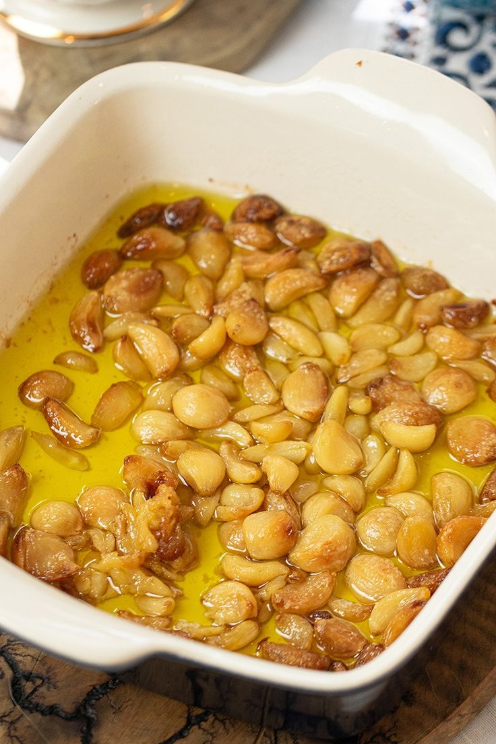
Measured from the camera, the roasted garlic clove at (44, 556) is 513 mm away.
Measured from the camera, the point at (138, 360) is 577 mm away.
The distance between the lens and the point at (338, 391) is 562 mm.
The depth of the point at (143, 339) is 576 mm.
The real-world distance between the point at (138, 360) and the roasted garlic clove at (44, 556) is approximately 99 mm.
